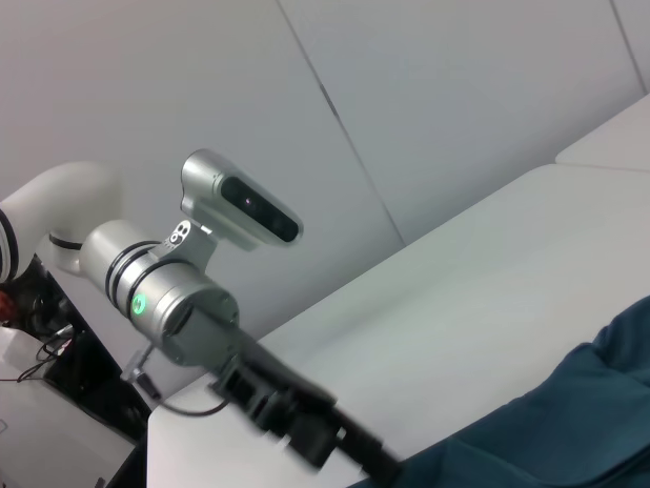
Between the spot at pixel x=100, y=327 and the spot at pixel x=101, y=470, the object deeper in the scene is the spot at pixel x=101, y=470.
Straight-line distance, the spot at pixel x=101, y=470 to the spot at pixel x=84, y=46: one thousand seven hundred eighty-four millimetres.
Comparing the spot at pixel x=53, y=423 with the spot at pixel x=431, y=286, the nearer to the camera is the spot at pixel x=431, y=286.
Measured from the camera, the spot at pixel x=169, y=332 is four hundred fifty-six millimetres away.
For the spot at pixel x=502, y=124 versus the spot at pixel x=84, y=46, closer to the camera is the spot at pixel x=84, y=46.
